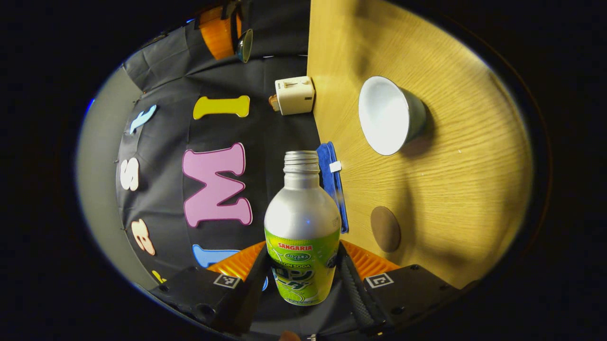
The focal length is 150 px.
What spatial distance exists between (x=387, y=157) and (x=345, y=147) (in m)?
0.186

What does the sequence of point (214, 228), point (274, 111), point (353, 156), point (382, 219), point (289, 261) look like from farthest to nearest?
1. point (274, 111)
2. point (214, 228)
3. point (353, 156)
4. point (382, 219)
5. point (289, 261)

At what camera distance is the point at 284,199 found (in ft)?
0.330

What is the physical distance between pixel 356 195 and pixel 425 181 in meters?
0.225

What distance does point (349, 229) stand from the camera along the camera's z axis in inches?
16.12

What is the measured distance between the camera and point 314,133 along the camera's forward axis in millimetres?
692

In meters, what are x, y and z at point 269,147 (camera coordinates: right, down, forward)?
(-0.162, -0.126, 0.636)

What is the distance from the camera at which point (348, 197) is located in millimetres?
404

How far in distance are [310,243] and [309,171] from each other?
0.053 meters

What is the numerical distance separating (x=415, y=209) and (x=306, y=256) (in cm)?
14.2

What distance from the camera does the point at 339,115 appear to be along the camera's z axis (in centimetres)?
38.2

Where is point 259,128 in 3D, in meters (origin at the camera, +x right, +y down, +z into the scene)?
(-0.216, -0.231, 0.646)

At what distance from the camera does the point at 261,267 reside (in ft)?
0.288

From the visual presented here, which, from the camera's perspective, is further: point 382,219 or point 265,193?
point 265,193

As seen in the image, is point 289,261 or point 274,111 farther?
point 274,111

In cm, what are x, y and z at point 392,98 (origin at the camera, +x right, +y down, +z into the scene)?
(7.1, -7.1, 9.8)

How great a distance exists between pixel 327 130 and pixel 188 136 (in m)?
0.664

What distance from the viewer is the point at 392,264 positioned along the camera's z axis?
0.074 metres

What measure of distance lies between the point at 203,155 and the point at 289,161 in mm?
632

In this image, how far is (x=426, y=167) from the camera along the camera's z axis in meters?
0.122

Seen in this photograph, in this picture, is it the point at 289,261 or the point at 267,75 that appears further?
the point at 267,75

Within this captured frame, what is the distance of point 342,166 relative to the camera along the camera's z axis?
1.417 feet

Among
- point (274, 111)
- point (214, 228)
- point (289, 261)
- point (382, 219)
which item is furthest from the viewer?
point (274, 111)
